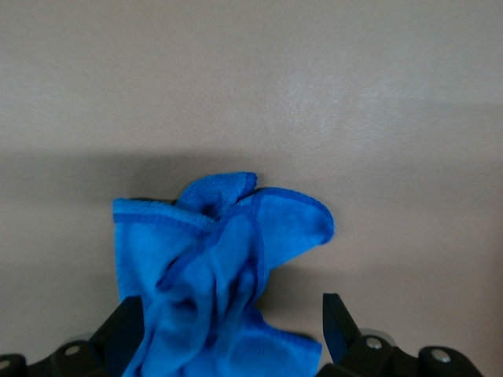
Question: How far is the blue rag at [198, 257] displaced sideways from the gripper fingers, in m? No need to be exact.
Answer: Left: 0.02 meters.

